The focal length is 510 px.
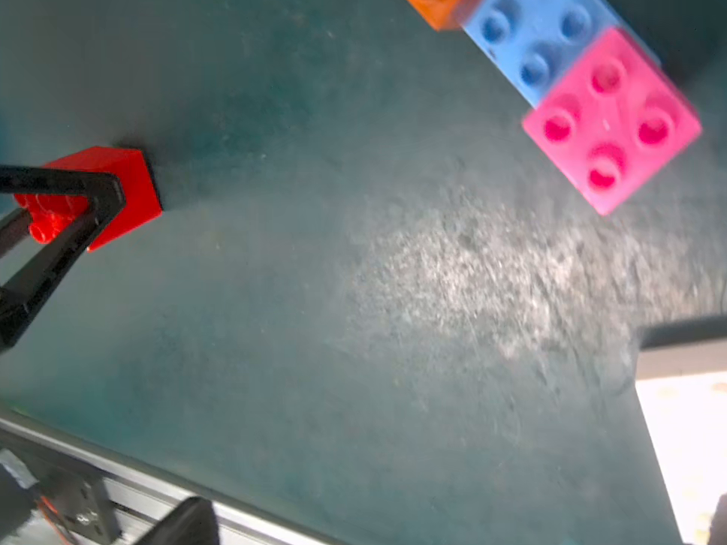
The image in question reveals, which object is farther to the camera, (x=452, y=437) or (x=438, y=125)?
(x=452, y=437)

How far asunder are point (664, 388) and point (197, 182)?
22.0cm

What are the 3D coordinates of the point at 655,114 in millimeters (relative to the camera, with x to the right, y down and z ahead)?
(68, -34, 106)

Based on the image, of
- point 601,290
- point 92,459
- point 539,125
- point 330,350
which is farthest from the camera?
point 92,459

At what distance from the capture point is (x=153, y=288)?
311 mm

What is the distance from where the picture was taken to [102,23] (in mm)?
252

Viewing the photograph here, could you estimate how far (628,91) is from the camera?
11.2 centimetres

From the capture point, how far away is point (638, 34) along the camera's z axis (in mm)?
136

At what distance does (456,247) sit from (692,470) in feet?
0.36

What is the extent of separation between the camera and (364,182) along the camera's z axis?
0.685 feet

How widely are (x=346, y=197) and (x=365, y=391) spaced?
9.3 centimetres

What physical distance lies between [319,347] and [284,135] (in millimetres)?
98

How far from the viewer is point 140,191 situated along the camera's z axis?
0.886ft

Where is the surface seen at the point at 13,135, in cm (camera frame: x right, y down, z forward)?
(-19.6, -7.4, 32.3)

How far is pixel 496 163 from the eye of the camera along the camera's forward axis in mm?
176

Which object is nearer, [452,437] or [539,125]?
[539,125]

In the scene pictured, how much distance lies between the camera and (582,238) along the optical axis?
0.17 m
